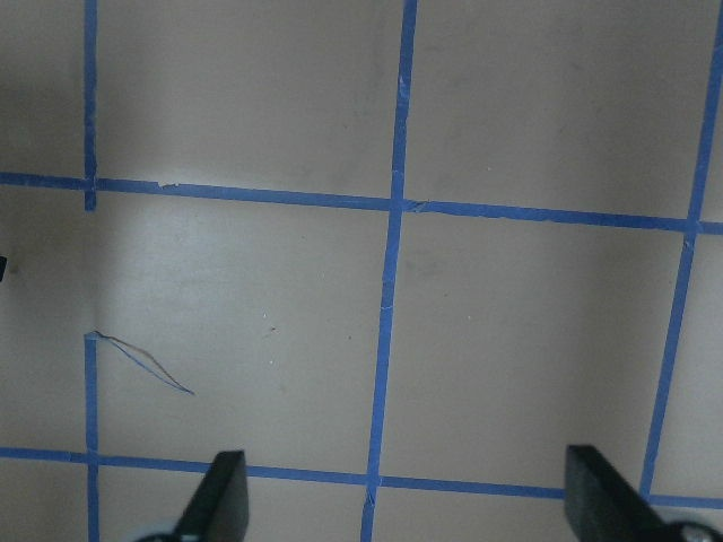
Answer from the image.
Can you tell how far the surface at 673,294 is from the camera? 0.429 meters
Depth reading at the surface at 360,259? 0.428 meters
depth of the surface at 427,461 0.456 meters
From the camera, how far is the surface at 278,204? 0.422 meters
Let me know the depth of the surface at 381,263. 0.428 meters
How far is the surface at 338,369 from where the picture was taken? 0.444 meters
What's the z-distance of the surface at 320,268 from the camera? 0.430 meters
